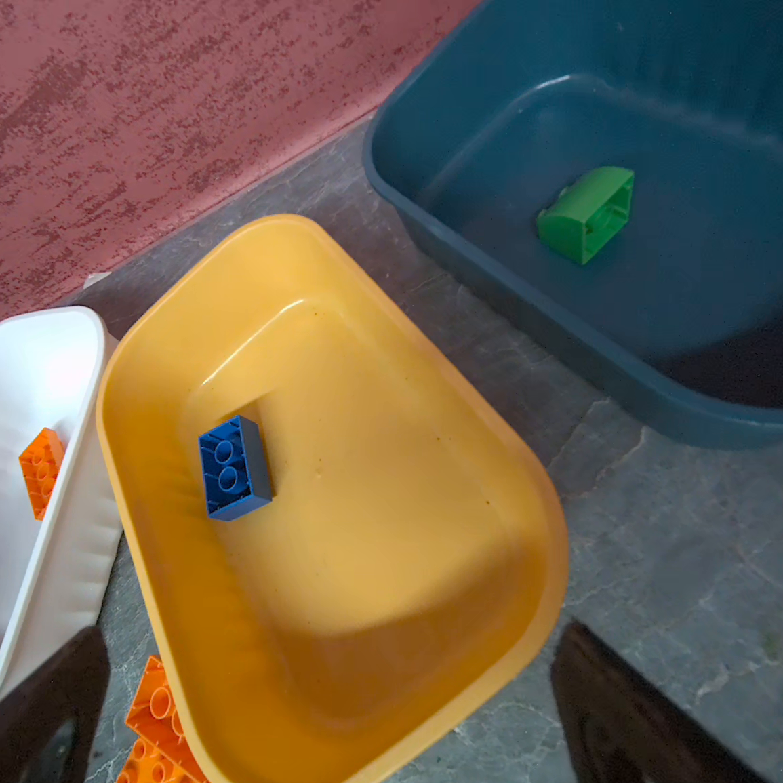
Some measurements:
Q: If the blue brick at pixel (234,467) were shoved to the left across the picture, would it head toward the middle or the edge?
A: the edge
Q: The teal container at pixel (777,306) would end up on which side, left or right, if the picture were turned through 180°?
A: left
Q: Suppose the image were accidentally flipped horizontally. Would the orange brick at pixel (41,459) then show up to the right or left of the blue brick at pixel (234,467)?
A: right
